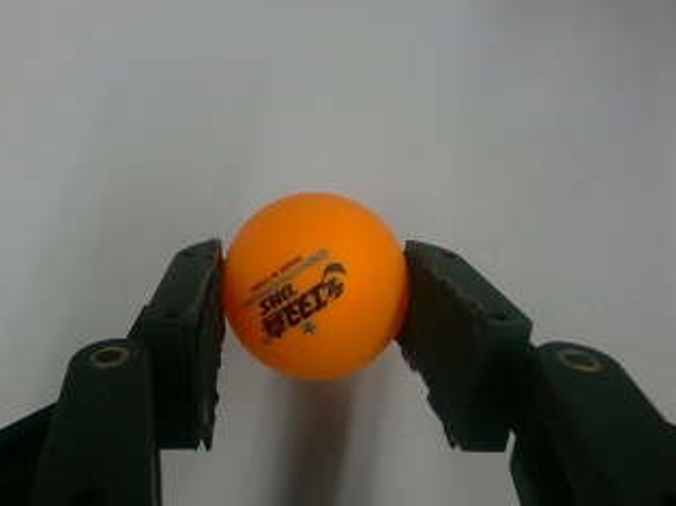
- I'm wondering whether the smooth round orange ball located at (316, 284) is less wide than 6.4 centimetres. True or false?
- True.
